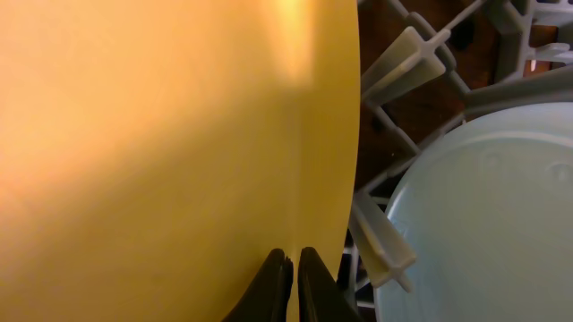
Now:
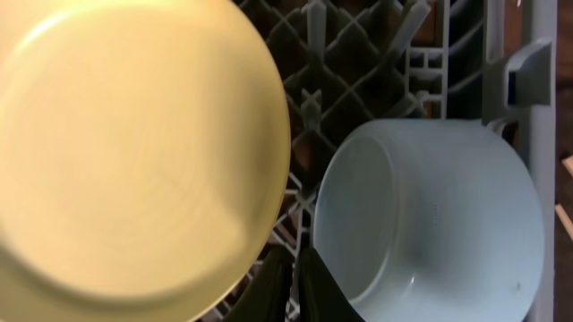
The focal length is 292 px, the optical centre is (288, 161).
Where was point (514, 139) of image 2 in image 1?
out of view
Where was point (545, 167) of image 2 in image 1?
out of view
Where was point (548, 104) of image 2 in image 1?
out of view
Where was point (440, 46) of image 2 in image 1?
out of view
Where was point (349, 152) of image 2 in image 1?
[476, 161]
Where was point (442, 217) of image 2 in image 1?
out of view
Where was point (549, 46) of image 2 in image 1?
out of view
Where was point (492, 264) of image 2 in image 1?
out of view
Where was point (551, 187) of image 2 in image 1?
out of view
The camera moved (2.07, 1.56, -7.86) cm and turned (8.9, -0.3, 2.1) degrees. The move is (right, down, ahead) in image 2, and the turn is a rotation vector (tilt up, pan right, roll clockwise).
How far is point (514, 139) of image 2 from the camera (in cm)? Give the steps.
Match in image 1: out of view, so can't triangulate
Depth by eye ≈ 14.4 cm
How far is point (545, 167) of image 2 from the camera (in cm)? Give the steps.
Match in image 1: out of view, so can't triangulate
Depth by eye ≈ 13.2 cm
